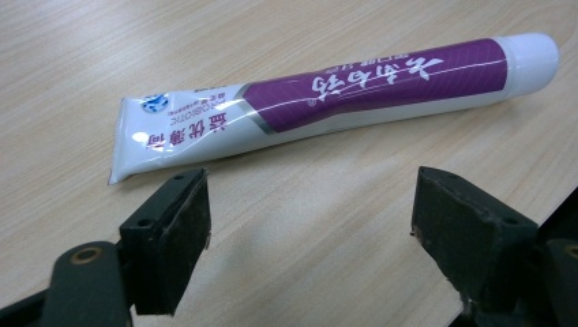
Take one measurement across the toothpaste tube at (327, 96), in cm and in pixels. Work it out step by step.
Real span ≈ 19.8 cm
Opposite edges: (116, 141), (556, 49)
Span in the image = √((556 − 116)² + (141 − 49)²) = 450 px
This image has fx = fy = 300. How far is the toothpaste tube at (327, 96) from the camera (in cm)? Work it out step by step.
Depth = focal length × real span ÷ span in the image = 300 × 19.8 ÷ 450 = 13.2 cm
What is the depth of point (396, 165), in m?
0.136
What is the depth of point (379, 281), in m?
0.114
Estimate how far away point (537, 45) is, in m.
0.123
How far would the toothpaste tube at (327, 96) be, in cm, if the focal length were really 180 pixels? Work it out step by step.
Depth = focal length × real span ÷ span in the image = 180 × 19.8 ÷ 450 = 7.9 cm
